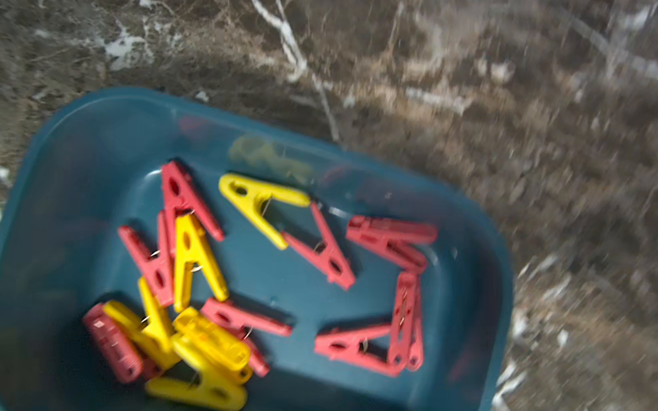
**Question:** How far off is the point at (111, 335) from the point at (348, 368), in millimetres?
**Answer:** 146 millimetres.

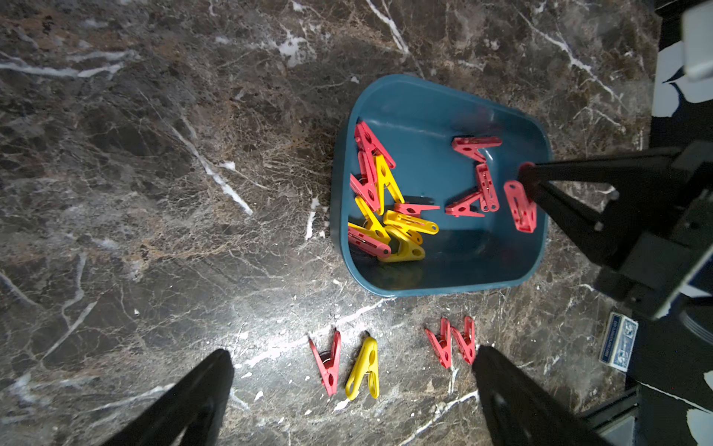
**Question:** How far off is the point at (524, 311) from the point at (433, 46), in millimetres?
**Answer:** 369 millimetres.

